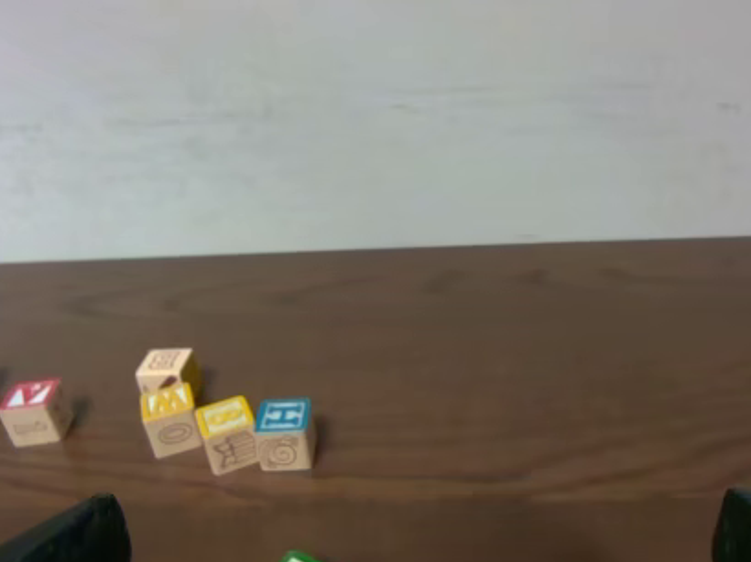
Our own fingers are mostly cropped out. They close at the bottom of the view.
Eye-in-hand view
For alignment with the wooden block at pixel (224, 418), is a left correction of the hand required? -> Yes
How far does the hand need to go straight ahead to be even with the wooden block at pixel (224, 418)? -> Approx. 0.216 metres
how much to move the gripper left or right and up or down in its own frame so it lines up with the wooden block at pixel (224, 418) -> Left by 0.107 metres / down by 0.118 metres
